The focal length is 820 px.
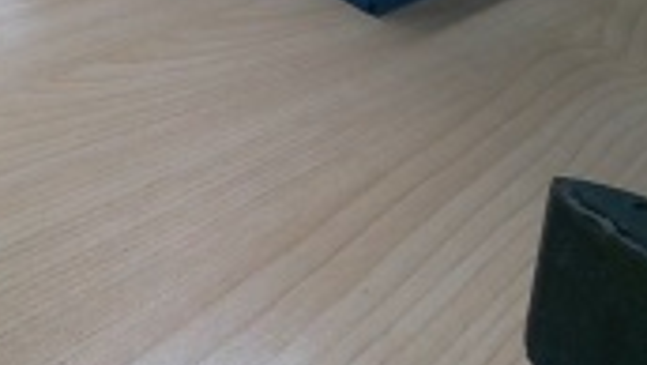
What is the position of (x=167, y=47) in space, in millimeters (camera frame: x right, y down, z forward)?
(-60, -51, 309)

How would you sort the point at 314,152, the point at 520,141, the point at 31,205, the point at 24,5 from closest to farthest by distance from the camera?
the point at 31,205 < the point at 314,152 < the point at 24,5 < the point at 520,141

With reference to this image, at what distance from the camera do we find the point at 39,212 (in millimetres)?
223

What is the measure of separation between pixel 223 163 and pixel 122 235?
50 millimetres

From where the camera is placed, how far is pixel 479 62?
1.211 ft

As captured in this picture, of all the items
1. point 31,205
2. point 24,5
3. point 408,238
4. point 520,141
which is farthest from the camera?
point 520,141

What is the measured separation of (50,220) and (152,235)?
0.095 feet

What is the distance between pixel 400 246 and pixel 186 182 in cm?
6.9

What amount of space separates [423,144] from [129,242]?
12.5 centimetres

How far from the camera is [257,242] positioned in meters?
0.24

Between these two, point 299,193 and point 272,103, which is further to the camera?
point 272,103

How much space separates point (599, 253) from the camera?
0.318 ft

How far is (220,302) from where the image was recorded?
0.22 m

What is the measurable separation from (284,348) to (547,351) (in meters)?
0.11

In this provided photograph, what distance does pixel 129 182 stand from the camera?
0.801 feet

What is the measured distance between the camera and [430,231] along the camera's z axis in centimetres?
26.8

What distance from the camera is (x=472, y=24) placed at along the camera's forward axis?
39.7 cm

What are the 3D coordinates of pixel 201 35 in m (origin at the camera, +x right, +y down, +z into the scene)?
(-0.049, -0.057, 0.323)

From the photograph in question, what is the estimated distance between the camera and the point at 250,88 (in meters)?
0.30

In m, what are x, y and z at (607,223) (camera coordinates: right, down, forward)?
(0.031, 0.005, 0.097)

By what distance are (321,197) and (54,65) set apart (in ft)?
0.34

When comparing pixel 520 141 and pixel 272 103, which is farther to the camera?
pixel 520 141

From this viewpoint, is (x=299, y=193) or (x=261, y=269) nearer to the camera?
(x=261, y=269)
